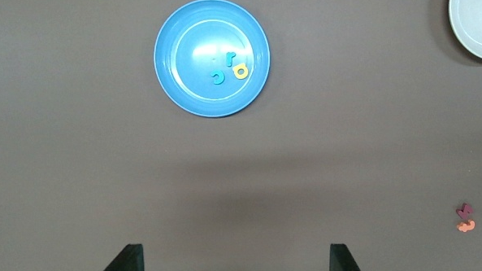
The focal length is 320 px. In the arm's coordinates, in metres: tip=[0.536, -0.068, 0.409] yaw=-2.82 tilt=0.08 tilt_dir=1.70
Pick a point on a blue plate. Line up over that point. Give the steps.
Blue plate: pixel (190, 88)
Going straight down, the gripper lands at: (255, 127)
Gap right in the picture: about -0.114 m
Gap up in the picture: about 0.074 m
Picture right, in the arm's axes = (cos(yaw), sin(yaw)) = (cos(-2.82), sin(-2.82)) = (-0.949, -0.316)
Picture up, in the arm's axes = (-sin(yaw), cos(yaw)) = (0.316, -0.949)
Move = gap right * picture right + gap up * picture up = -0.114 * (-0.949, -0.316) + 0.074 * (0.316, -0.949) = (0.132, -0.034) m
Goal = tip + move = (0.536, -0.068) + (0.132, -0.034) = (0.668, -0.102) m
Distance to move = sqrt(0.132^2 + (-0.034)^2) = 0.136 m
Lined up to begin with (within 0.02 m)? 0.136 >= 0.02, so no
